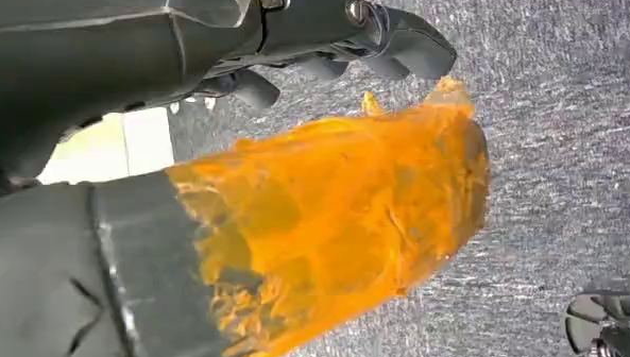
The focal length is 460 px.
(1) Say the depth of the spot at pixel <521, 20>. Use a full sentence.
Solution: The spot at pixel <521, 20> has a depth from the camera of 23.0 inches.
(2) Which object lies further away from the lens, the spot at pixel <390, 96> or the spot at pixel <591, 82>? Use a full sentence.
Solution: Of the pair the spot at pixel <390, 96> and the spot at pixel <591, 82>, the one farther out is the spot at pixel <390, 96>.
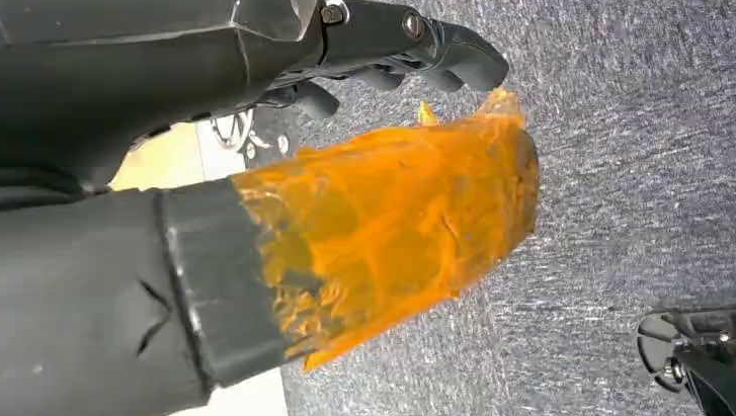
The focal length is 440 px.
(3) Say the depth of the spot at pixel <710, 269>. Use a full sentence.
Solution: The spot at pixel <710, 269> has a depth from the camera of 18.6 inches.
(4) Which object lies further away from the lens, the spot at pixel <519, 295> or the spot at pixel <293, 409>? Use a full sentence.
Solution: Of the pair the spot at pixel <519, 295> and the spot at pixel <293, 409>, the one farther out is the spot at pixel <293, 409>.
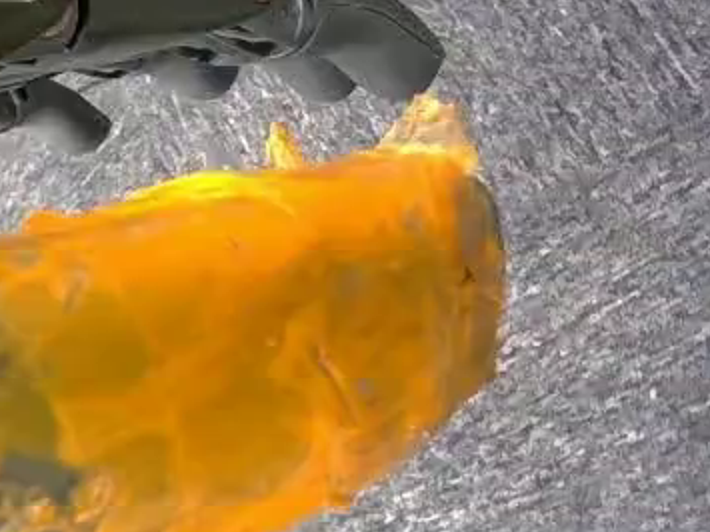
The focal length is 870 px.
(5) Say the depth of the spot at pixel <525, 499>. Use a full sentence.
Solution: The spot at pixel <525, 499> has a depth from the camera of 25.3 inches.
(6) Which object lies further away from the lens, the spot at pixel <435, 491> or the spot at pixel <701, 401>? Use a full sentence.
Solution: Of the pair the spot at pixel <435, 491> and the spot at pixel <701, 401>, the one farther out is the spot at pixel <435, 491>.
